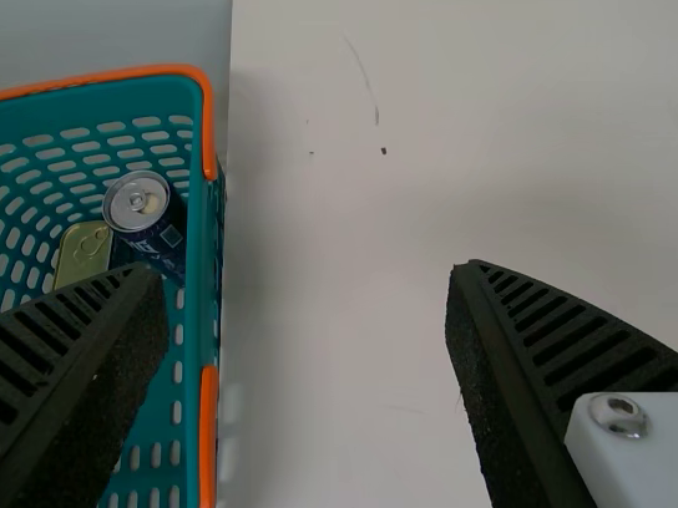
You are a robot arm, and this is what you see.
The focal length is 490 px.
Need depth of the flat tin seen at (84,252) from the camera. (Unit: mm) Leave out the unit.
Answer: 487
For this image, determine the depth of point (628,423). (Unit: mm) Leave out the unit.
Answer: 66
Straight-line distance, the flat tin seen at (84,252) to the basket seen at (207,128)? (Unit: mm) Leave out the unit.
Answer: 246
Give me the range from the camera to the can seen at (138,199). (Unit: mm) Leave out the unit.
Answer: 375
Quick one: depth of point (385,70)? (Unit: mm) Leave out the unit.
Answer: 416
